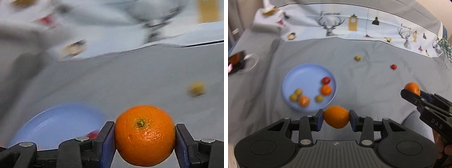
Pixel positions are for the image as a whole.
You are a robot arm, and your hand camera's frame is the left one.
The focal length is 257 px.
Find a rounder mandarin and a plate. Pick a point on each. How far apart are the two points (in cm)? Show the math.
Rounder mandarin: at (145, 135), depth ≈ 11.9 cm
Plate: at (59, 120), depth ≈ 47.2 cm
Difference in the image plane ≈ 18.3 cm
Depth difference = 47.2 - 11.9 = 35.3 cm
Total distance = √(difference in the image plane² + depth difference²) = √(18.3² + 35.3²) = 39.8 cm
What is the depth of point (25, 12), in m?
0.641
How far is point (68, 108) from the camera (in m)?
0.481
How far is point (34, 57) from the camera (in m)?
0.582
